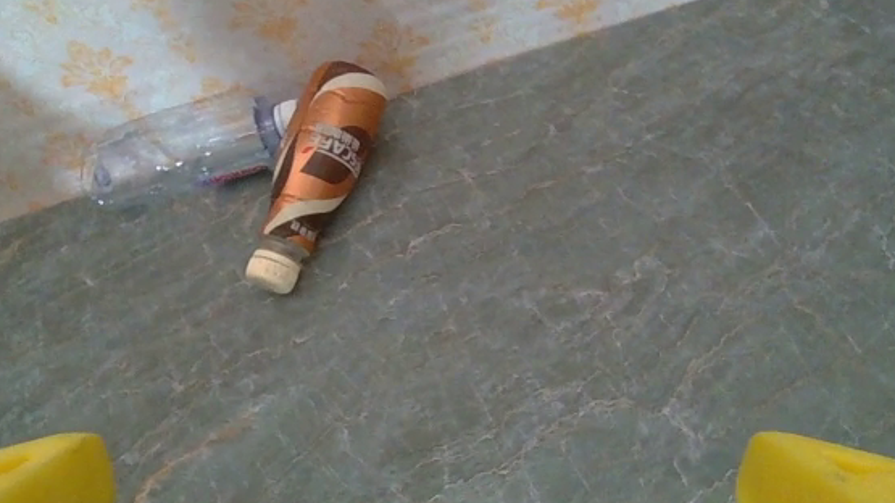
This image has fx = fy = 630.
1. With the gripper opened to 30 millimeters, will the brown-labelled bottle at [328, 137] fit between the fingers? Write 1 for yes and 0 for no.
0
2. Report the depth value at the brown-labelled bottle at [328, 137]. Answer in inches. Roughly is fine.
roughly 17 inches
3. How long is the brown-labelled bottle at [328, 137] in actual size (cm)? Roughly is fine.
roughly 17 centimeters
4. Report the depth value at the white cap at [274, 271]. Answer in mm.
roughly 398 millimeters
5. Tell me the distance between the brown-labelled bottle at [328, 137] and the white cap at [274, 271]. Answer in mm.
roughly 95 millimeters
